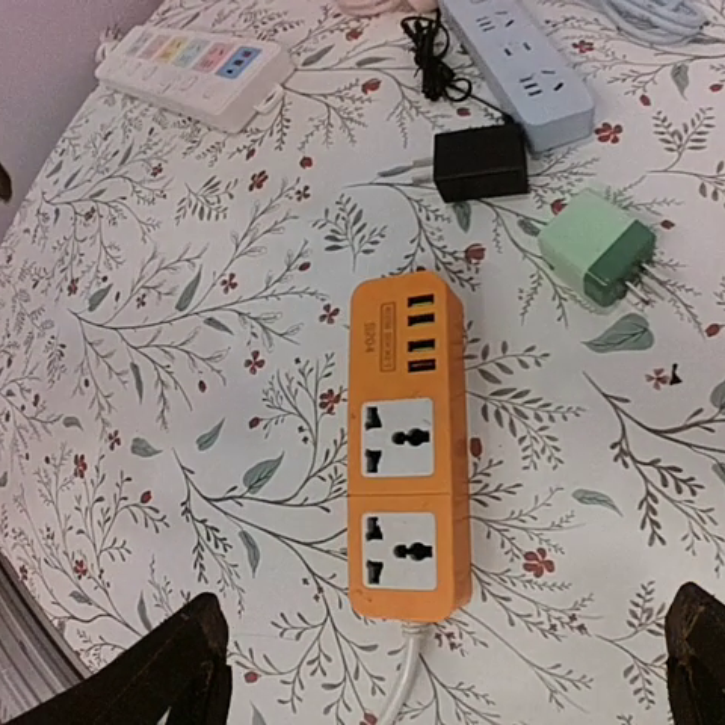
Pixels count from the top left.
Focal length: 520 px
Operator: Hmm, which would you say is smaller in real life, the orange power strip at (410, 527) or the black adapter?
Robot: The black adapter
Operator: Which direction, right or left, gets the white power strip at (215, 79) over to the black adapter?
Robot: Right
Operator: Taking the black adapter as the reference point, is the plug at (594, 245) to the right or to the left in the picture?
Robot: Right
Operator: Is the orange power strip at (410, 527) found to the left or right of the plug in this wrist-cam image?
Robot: Left
